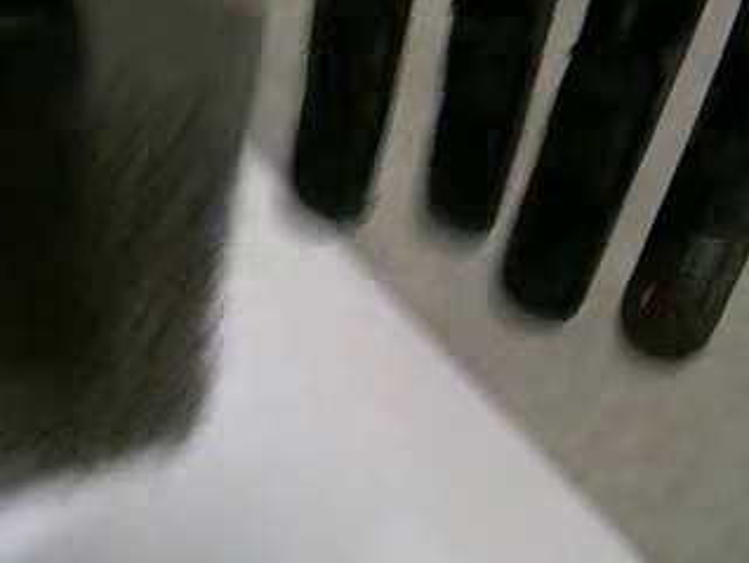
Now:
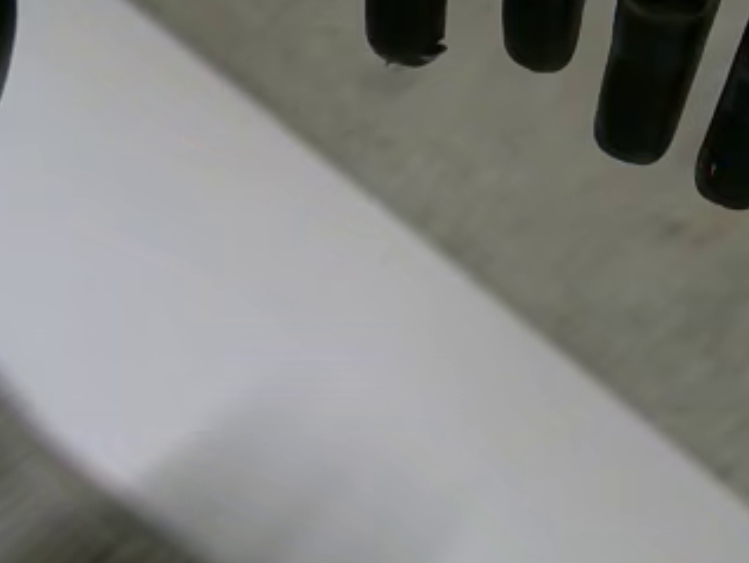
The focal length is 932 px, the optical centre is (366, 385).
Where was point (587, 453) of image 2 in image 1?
[439, 445]
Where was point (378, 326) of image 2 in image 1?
[257, 309]
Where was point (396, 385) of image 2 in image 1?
[261, 365]
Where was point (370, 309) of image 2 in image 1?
[253, 293]
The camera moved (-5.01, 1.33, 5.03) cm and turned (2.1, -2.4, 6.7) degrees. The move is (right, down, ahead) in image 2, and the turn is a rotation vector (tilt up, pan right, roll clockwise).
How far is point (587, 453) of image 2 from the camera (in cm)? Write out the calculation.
Match in image 1: (439, 445)
Lens distortion: small
Without the rotation = (439, 445) rotated by (-2.1, 2.4, -6.7) degrees = (487, 468)
Disparity in x = 487 - 587 = -100 px
Pixels from centre = 487 - 366 = 121 px
Depth = (focal length * move right - pixels from centre * move ahead) / disparity = (932 * (-5.01) - 121 * 5.03) / (-100) = (-4669.32 - 608.63) / (-100) = -5277.95 / (-100) = 52.8 cm
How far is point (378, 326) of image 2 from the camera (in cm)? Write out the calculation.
Match in image 1: (257, 309)
Lens distortion: small
Without the rotation = (257, 309) rotated by (-2.1, 2.4, -6.7) degrees = (290, 354)
Disparity in x = 290 - 378 = -88 px
Pixels from centre = 290 - 366 = -76 px
Depth = (focal length * move right - pixels from centre * move ahead) / disparity = (932 * (-5.01) - (-76) * 5.03) / (-88) = (-4669.32 - (-382.28)) / (-88) = -4287.04 / (-88) = 48.7 cm
